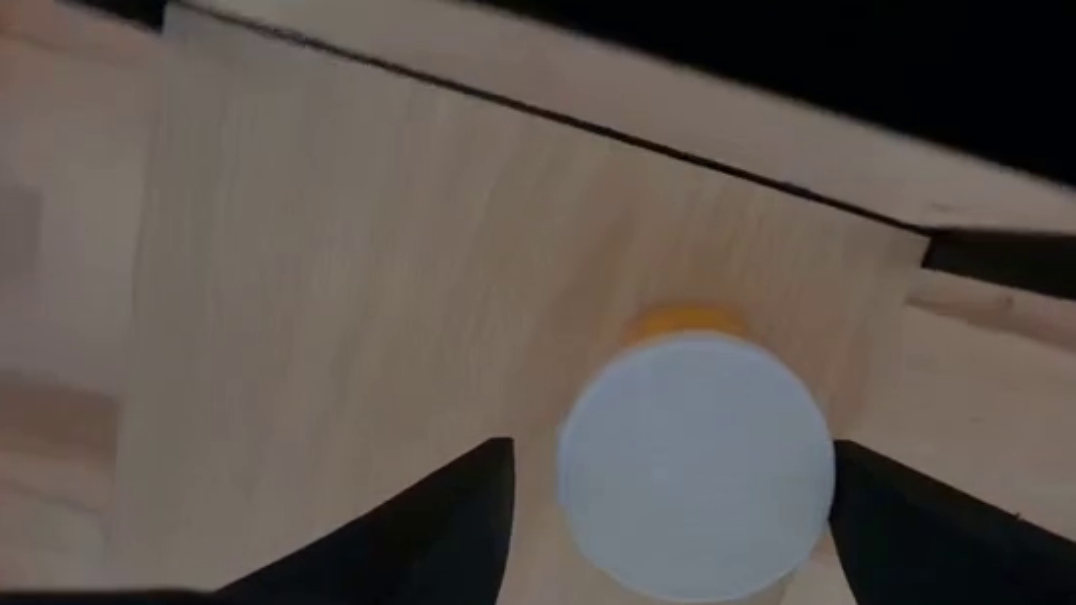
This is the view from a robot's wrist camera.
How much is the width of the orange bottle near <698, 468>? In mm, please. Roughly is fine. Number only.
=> 46
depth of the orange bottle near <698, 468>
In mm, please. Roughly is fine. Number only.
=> 103
